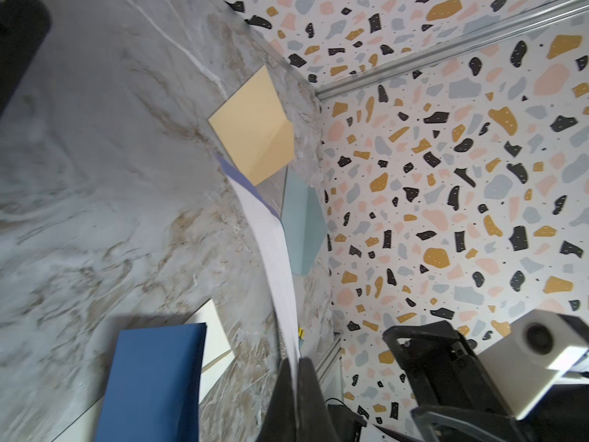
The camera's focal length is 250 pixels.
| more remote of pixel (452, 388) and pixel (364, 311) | pixel (364, 311) |
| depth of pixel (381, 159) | 0.720 metres |
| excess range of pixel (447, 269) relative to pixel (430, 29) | 0.114 metres |
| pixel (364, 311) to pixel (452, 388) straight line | 0.562 metres |
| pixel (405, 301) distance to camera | 0.714 metres |
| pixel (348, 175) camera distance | 0.765 metres |
